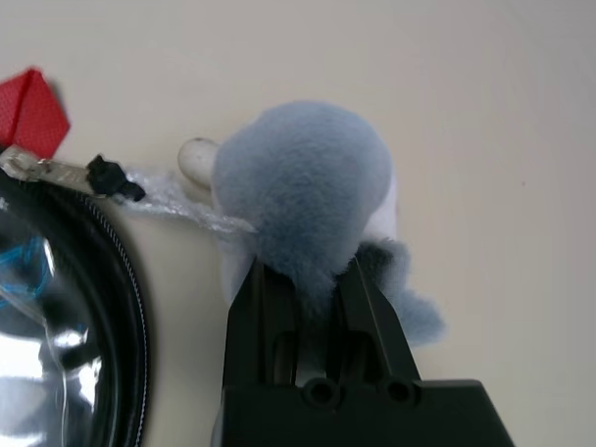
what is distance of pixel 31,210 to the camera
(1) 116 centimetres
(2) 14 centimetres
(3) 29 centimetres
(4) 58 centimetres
(2) 14 centimetres
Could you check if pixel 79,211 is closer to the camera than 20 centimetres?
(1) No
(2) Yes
(2) Yes
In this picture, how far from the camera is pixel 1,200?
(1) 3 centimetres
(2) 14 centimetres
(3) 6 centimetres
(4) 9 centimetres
(2) 14 centimetres
